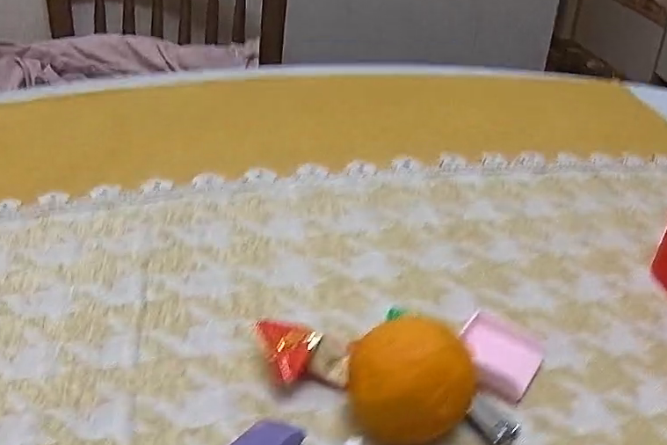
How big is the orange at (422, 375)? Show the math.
Physical size ≈ 5.1 cm
Edges: (351, 404), (469, 357)
Apparent size = sqrt((469 - 351)^2 + (404 - 357)^2) = 127 px
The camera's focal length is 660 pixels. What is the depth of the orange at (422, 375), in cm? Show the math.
Distance from the camera = focal length * physical size / apparent size = 660 * 5.1 / 127 = 26.5 cm
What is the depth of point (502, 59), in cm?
137.4
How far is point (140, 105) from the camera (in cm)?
50.9
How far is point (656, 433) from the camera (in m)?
0.29
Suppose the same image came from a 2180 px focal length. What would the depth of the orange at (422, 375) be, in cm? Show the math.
Distance from the camera = focal length * physical size / apparent size = 2180 * 5.1 / 127 = 87.5 cm
